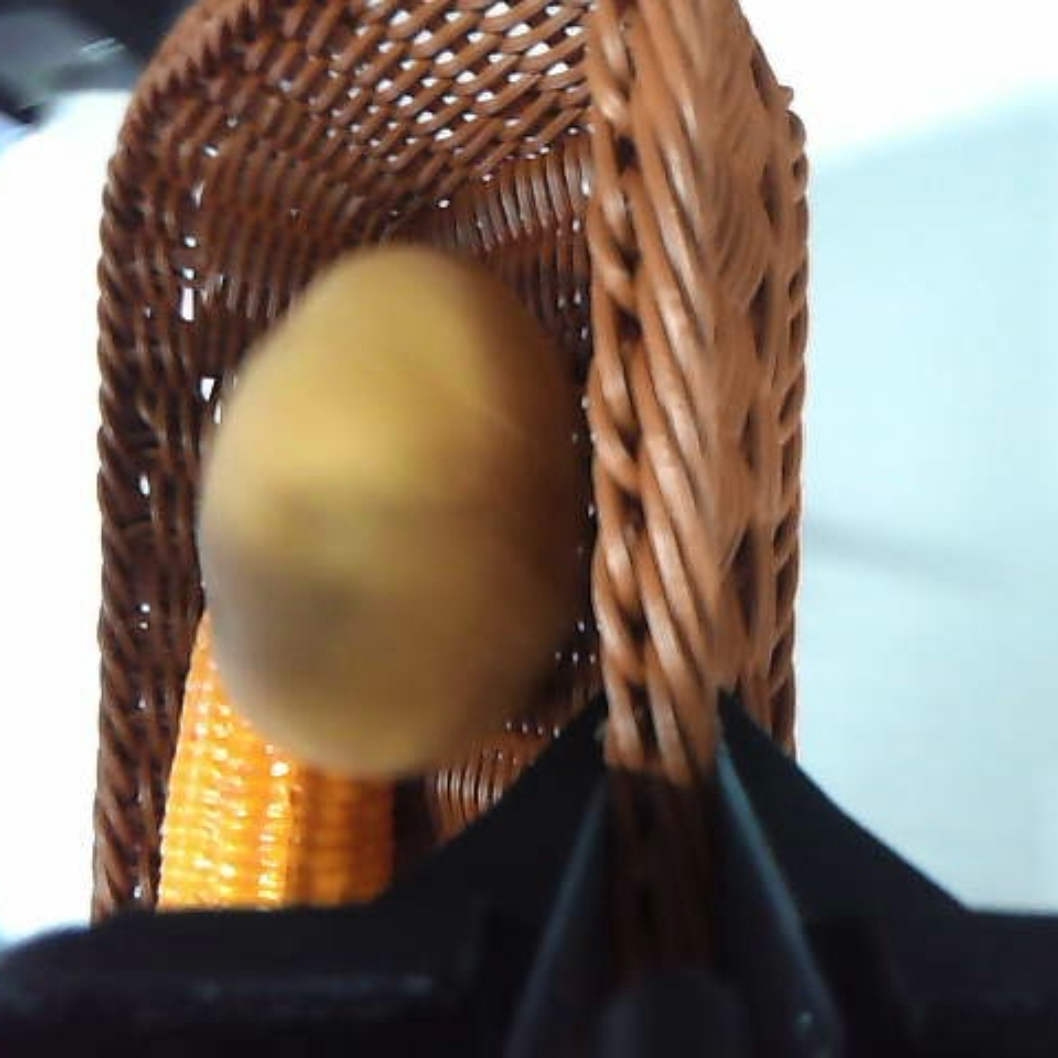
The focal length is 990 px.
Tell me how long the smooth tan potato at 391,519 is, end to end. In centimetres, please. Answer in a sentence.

My estimate is 9.8cm.

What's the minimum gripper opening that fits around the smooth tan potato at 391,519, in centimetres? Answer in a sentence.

I'd estimate 6.8cm.

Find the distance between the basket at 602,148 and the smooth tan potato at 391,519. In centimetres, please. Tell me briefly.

Close to 7.7cm.

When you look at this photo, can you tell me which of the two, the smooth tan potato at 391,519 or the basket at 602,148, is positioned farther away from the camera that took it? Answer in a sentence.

The smooth tan potato is farther.

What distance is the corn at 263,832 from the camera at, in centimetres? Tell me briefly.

About 19.2cm.

